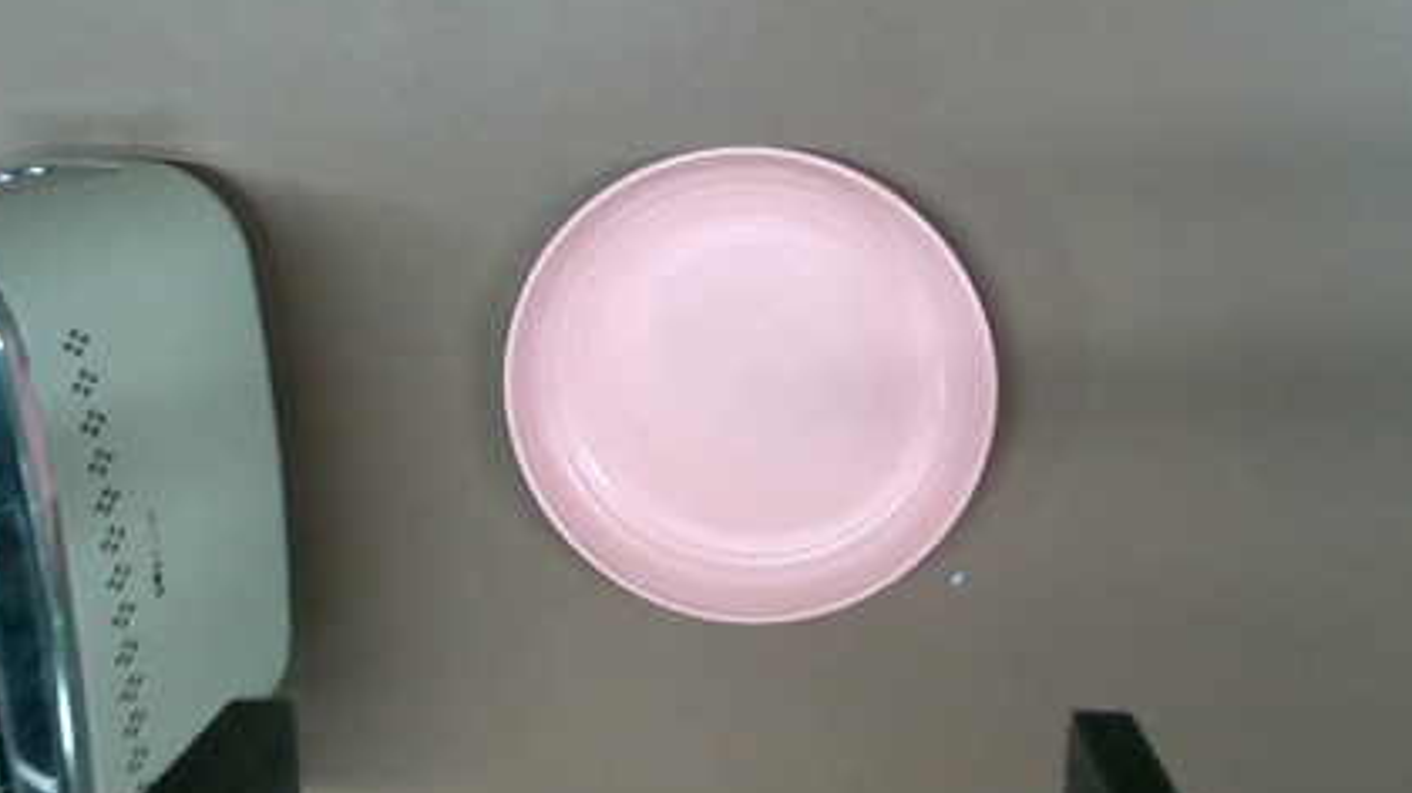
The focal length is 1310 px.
Side to side, the width of the pink plate seen at 751,357 is about 0.20 m.
